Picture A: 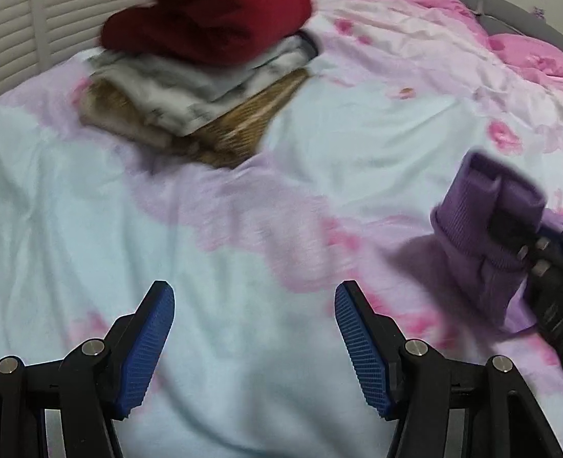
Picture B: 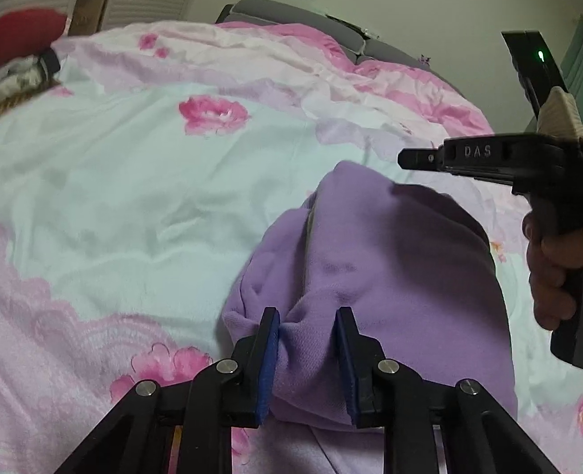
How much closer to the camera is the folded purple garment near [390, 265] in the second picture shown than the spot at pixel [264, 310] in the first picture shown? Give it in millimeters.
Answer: 39
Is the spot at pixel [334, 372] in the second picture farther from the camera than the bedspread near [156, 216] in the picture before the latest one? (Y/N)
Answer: N
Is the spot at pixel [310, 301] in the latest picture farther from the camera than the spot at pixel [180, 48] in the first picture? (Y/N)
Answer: N
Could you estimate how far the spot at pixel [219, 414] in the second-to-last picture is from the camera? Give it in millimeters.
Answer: 142
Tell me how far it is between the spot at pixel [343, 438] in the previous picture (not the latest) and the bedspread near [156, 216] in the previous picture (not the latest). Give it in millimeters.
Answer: 198
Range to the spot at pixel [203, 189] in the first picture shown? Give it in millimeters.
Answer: 255
